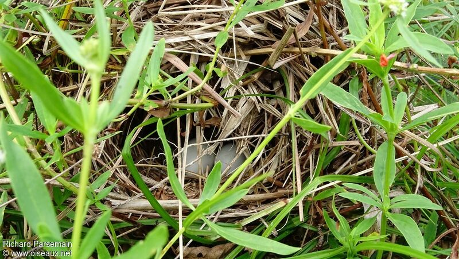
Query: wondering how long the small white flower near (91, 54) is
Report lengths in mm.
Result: 14mm
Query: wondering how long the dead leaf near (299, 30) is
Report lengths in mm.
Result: 41mm
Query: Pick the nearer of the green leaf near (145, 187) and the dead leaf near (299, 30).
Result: the green leaf
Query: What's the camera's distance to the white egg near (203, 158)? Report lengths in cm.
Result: 59.6cm
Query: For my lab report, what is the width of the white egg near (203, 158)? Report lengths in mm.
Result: 26mm
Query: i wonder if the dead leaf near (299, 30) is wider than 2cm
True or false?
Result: false
